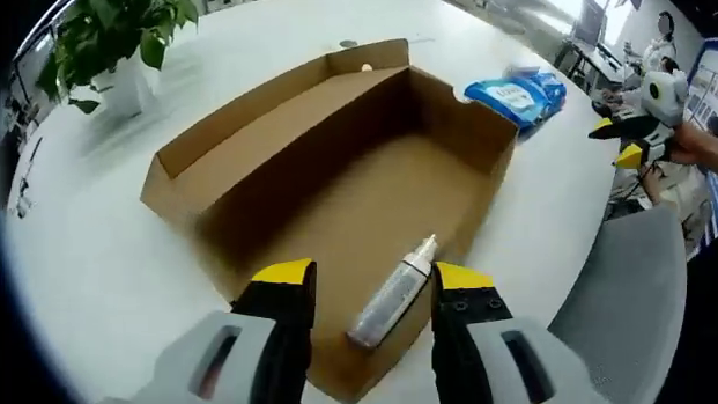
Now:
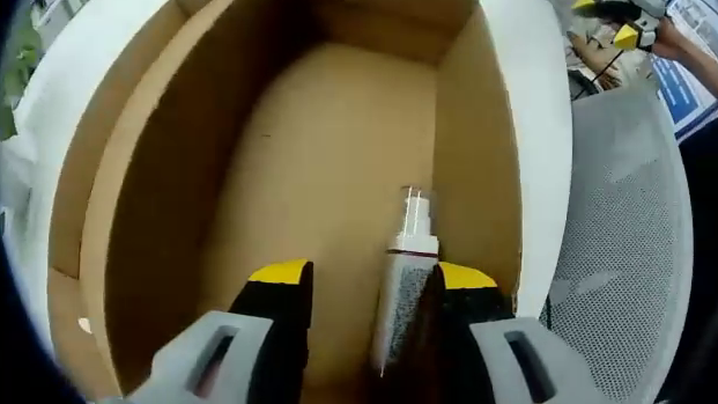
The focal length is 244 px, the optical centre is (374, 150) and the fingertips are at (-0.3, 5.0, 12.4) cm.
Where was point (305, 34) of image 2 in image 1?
[404, 122]
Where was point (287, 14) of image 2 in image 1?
[397, 106]
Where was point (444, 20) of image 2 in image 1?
[494, 140]
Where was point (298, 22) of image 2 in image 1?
[404, 112]
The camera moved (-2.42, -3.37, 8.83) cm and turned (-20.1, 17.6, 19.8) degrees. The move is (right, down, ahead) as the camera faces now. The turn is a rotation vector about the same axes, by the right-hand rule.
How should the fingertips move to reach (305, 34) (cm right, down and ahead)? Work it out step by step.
In image 1: (404, 122)
Lens distortion: too large to triangulate
Estimated depth ≈ 20.0 cm
Right of the camera ≈ -6.3 cm
Down from the camera ≈ -10.7 cm
From the fingertips = (right, down, depth) - fingertips = (-6.3, -10.7, 20.0) - (-0.3, 5.0, 12.4) = (-6.0, -15.7, 7.6) cm
Would the fingertips close on that exact spot? no
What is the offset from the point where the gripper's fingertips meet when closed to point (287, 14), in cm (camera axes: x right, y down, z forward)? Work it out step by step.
In image 1: (397, 106)
Lens distortion: too large to triangulate
Estimated depth ≈ 17.1 cm
Right of the camera ≈ -7.2 cm
Down from the camera ≈ -11.4 cm
From the fingertips = (right, down, depth) - fingertips = (-7.2, -11.4, 17.1) - (-0.3, 5.0, 12.4) = (-6.9, -16.4, 4.7) cm
Would the fingertips close on that exact spot? no
